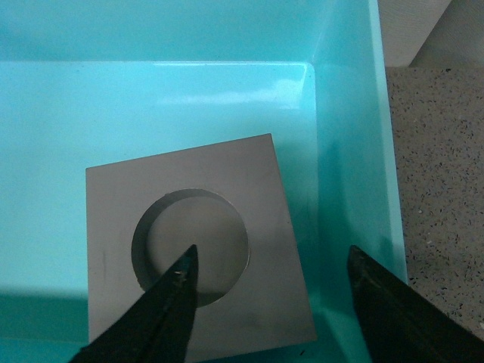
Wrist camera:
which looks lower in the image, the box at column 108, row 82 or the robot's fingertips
the robot's fingertips
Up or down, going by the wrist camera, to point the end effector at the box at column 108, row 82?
up
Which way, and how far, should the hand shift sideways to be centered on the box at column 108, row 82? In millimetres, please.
left 120 mm
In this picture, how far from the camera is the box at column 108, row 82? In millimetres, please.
249 mm
